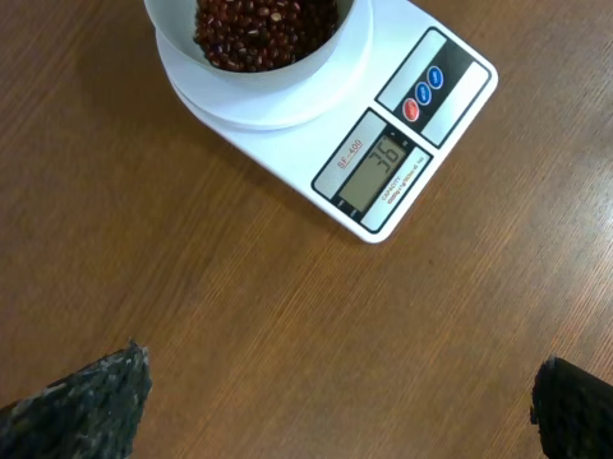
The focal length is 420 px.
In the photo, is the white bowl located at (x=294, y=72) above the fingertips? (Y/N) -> Y
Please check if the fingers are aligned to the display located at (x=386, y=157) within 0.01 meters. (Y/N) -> N
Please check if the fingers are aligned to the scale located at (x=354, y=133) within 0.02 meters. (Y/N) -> Y
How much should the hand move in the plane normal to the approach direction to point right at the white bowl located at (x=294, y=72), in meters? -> 0.03 meters to the left, 0.05 meters up
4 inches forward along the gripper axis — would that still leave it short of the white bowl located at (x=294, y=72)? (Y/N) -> Y
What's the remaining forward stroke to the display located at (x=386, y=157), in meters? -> 0.20 meters
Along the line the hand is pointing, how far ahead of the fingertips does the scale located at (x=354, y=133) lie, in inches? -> 8 inches
